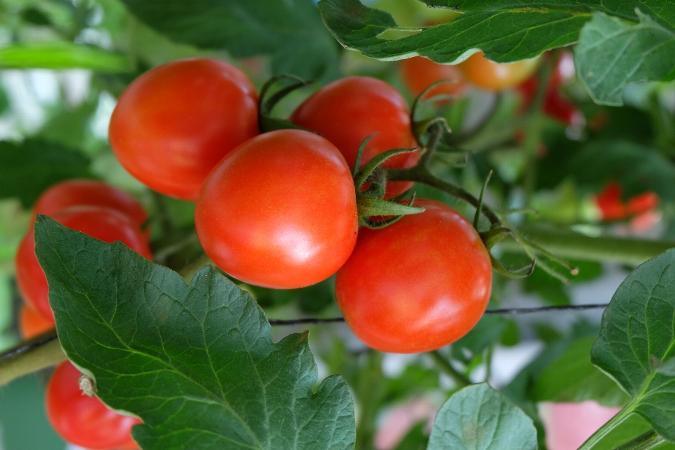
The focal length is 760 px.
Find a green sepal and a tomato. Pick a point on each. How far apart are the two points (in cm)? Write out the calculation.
Green sepal: pixel (376, 164), depth ≈ 17.8 cm
Tomato: pixel (279, 211), depth ≈ 17.3 cm
Difference across the image ≈ 2.5 cm
Depth difference = 17.8 - 17.3 = 0.5 cm
Distance = sqrt(difference across the image^2 + depth difference^2) = sqrt(2.5^2 + 0.5^2) = 2.5 cm
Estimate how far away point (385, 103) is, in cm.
20.2
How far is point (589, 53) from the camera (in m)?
0.16
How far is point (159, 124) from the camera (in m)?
0.20
